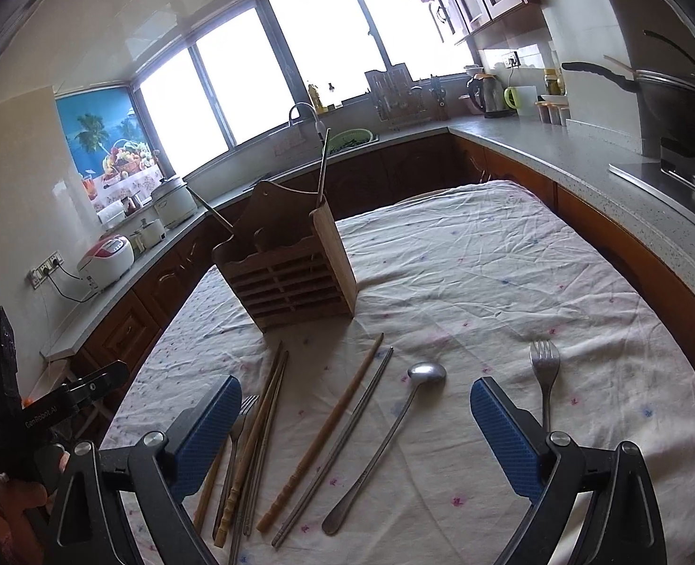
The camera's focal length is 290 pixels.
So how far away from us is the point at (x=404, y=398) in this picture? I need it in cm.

23.8 centimetres

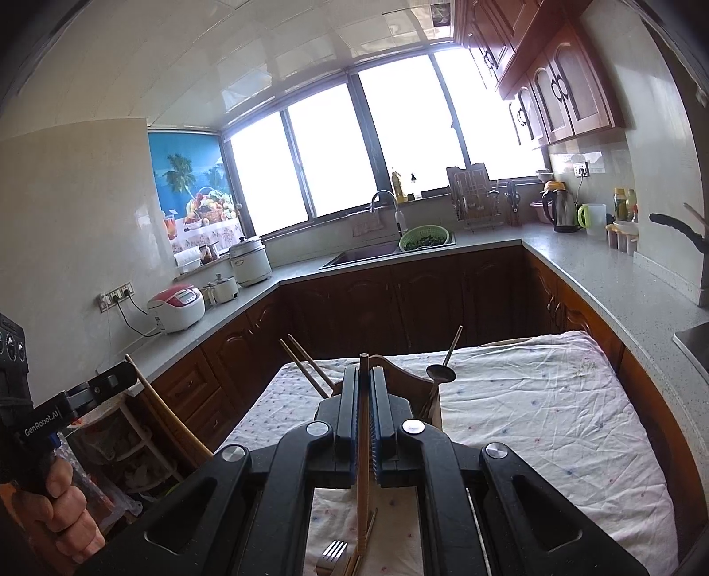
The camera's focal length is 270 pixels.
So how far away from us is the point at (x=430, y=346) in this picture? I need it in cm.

155.5 centimetres

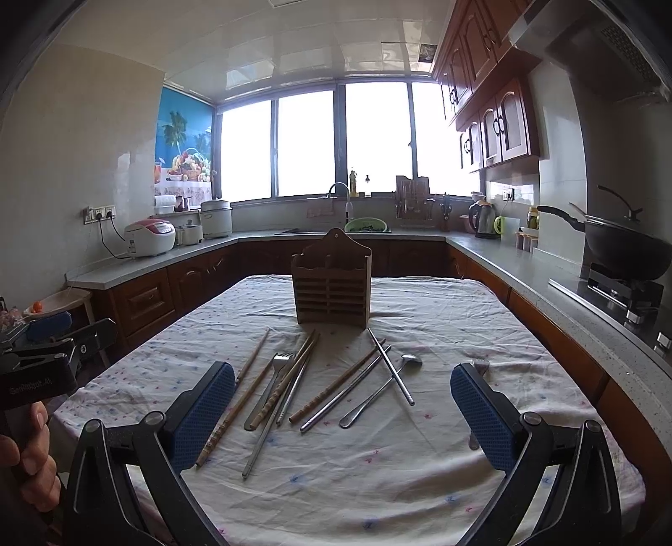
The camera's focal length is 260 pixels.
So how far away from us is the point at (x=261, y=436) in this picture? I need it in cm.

24.0 centimetres

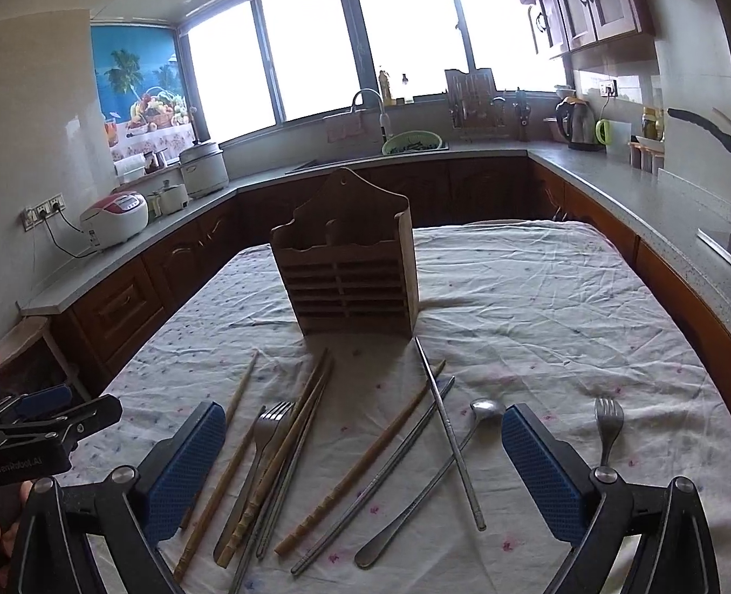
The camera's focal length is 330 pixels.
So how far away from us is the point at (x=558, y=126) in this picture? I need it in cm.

116.2 centimetres

